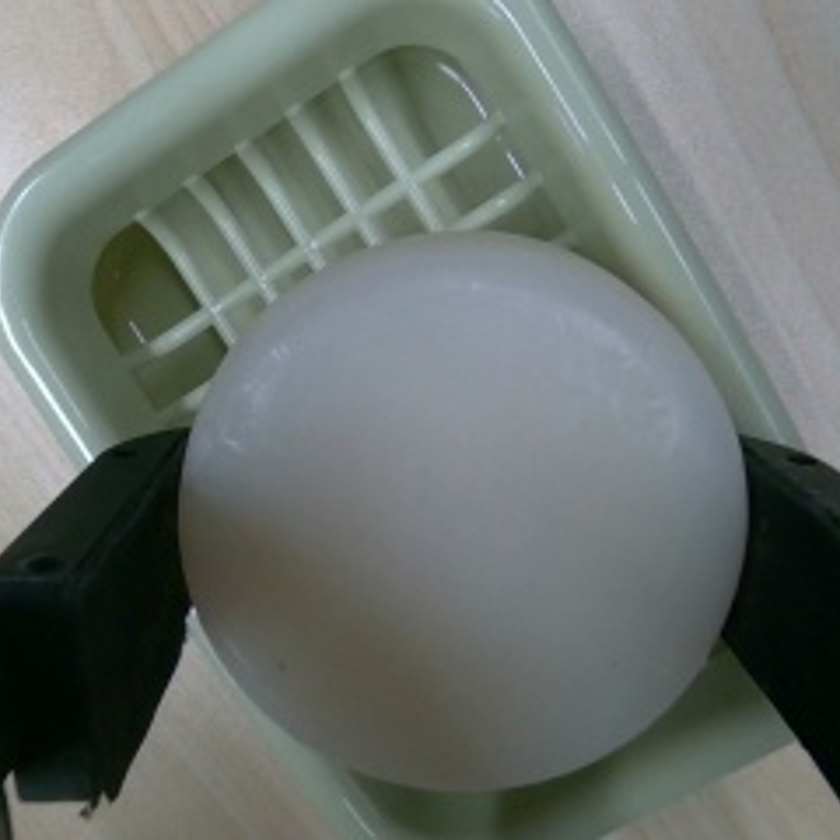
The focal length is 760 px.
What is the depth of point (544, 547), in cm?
7.6
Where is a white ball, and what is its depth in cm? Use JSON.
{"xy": [463, 498], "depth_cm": 7.5}
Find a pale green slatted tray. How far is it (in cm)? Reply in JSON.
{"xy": [365, 120], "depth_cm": 11.5}
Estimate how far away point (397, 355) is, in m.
0.07
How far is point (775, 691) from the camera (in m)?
0.08
